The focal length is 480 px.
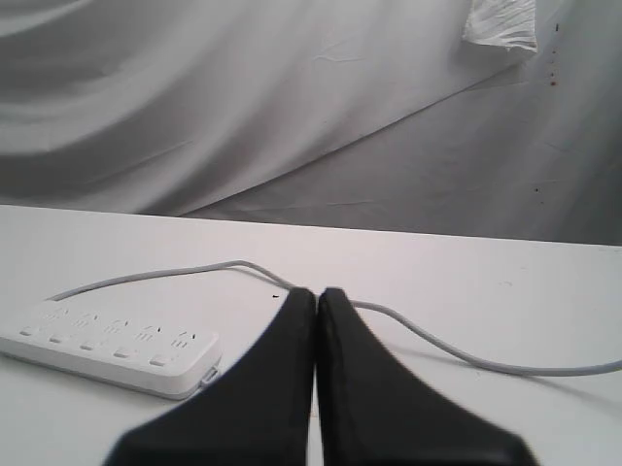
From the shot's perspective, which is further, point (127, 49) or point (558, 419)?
point (127, 49)

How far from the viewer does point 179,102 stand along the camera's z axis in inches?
49.16

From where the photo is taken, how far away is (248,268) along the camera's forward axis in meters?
0.649

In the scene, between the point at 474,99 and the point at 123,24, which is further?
the point at 123,24

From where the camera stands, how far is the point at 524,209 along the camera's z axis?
1.113 metres

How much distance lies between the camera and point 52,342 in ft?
1.561

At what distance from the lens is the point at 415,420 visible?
0.061 meters

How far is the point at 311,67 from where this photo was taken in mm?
1134

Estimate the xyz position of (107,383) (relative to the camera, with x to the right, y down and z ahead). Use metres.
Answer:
(-0.189, 0.159, 0.451)

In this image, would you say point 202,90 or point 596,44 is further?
point 202,90

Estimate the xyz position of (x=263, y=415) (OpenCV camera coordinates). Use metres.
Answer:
(-0.006, 0.026, 0.062)

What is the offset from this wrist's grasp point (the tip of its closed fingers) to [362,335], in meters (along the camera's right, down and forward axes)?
(0.008, -0.011, -0.029)

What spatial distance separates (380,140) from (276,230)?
1.623 feet

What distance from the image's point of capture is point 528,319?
492 mm

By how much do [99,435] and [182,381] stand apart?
0.243 ft

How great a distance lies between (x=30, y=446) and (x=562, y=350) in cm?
46.3

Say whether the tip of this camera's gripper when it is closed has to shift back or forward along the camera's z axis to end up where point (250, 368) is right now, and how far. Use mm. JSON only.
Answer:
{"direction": "back", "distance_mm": 42}

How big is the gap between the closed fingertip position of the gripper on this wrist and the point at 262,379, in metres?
0.047

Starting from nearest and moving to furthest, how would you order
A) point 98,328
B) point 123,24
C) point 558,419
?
1. point 558,419
2. point 98,328
3. point 123,24

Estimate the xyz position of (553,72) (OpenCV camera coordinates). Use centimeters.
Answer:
(49.9, -29.0, 99.3)

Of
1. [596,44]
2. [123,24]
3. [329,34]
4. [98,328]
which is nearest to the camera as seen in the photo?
[98,328]

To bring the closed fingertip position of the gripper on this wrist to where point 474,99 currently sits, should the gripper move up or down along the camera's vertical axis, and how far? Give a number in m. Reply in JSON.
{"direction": "up", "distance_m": 0.284}

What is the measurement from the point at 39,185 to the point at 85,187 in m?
0.165

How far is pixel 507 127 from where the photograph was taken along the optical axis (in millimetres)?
1060

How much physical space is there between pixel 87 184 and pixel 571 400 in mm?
1397

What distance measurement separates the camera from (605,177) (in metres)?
1.030

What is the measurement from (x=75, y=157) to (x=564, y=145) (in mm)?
1287
